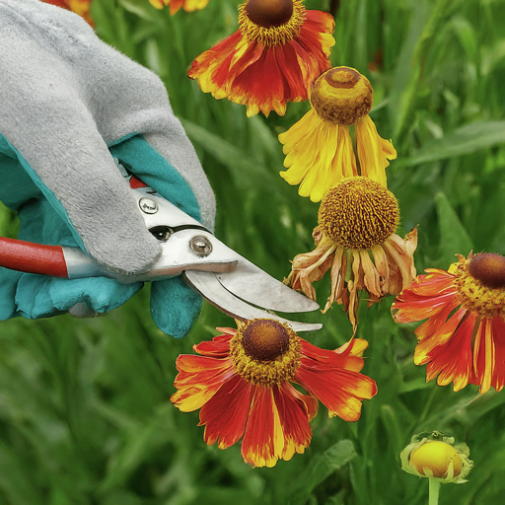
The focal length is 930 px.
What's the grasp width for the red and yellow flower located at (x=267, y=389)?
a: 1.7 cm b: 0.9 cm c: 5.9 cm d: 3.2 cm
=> c
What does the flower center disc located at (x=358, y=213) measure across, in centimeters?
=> 2.3 cm.
